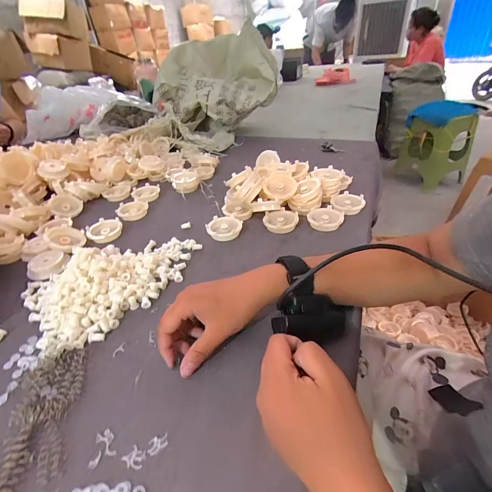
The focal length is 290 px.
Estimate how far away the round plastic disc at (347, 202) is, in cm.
52.8
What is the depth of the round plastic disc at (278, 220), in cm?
49.8
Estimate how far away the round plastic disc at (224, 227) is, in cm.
49.1
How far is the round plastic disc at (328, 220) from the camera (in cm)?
49.6
